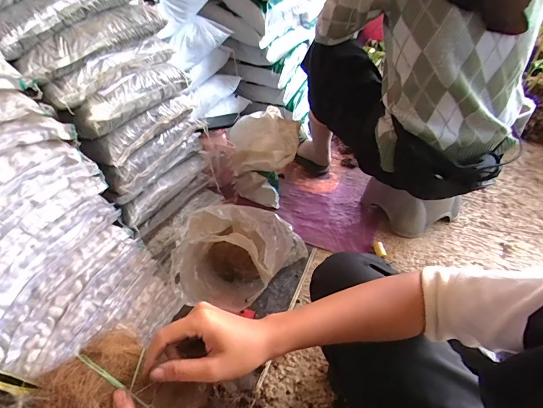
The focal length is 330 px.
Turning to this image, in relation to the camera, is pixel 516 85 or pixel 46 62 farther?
pixel 516 85

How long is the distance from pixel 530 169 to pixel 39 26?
1442 mm

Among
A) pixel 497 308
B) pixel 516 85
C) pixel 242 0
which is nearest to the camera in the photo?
pixel 497 308

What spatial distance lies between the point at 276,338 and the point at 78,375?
177mm

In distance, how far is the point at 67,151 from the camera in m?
0.565

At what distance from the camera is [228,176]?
3.442ft

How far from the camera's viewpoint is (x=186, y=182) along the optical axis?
2.937ft

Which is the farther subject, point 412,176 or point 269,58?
point 269,58

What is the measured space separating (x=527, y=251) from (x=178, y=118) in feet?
3.304

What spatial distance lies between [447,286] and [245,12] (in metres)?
1.017

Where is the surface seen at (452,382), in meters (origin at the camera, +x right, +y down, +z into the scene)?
(0.220, 0.217, 0.407)

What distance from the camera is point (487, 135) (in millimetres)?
753

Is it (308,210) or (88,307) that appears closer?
(88,307)

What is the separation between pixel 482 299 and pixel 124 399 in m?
0.336

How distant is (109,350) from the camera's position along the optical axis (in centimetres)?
30.9

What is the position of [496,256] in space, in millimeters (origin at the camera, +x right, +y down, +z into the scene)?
(627, 147, 933)

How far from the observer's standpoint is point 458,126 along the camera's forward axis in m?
0.735

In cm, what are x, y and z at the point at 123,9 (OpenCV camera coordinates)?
(-28.5, -37.4, 64.5)

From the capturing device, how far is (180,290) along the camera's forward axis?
2.234ft

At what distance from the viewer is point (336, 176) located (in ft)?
3.886

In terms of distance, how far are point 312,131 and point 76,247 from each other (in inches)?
31.88

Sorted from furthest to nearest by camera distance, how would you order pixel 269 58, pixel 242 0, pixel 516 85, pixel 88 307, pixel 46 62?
pixel 269 58
pixel 242 0
pixel 516 85
pixel 88 307
pixel 46 62

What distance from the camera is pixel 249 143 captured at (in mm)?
1093
